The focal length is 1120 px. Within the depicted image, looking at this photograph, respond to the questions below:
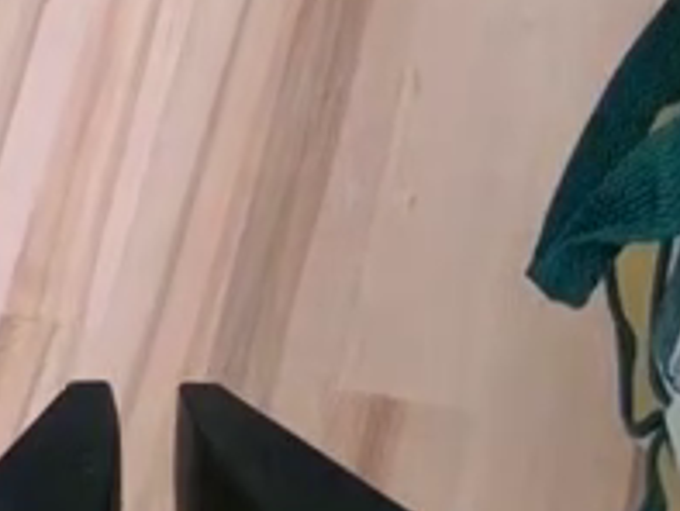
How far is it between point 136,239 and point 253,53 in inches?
3.52

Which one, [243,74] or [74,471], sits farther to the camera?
[243,74]

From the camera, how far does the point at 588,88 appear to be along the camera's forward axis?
0.423 m

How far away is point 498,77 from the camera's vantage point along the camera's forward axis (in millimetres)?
430

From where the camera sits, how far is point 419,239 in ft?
1.356

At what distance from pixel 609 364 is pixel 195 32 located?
20.5 cm

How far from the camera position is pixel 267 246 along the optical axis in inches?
16.64

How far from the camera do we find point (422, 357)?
397 mm

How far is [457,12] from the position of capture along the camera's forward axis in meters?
0.444

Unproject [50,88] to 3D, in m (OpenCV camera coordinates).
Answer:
(-0.124, -0.072, 0.469)

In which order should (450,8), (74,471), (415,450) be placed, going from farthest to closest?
(450,8) > (415,450) > (74,471)

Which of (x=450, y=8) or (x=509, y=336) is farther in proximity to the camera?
(x=450, y=8)

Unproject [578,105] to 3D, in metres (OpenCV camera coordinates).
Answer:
(0.079, -0.052, 0.420)

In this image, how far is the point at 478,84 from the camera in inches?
16.96

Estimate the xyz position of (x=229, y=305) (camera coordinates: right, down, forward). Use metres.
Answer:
(-0.041, 0.018, 0.416)

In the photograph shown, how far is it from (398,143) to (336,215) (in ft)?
0.116

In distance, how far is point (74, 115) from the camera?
0.462m

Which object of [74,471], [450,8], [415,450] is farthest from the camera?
[450,8]

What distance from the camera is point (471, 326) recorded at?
1.307ft

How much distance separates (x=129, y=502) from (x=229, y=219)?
11.3cm

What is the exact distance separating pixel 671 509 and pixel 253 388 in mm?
168

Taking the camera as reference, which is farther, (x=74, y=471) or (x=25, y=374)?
(x=25, y=374)

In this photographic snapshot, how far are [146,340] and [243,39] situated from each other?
131 mm
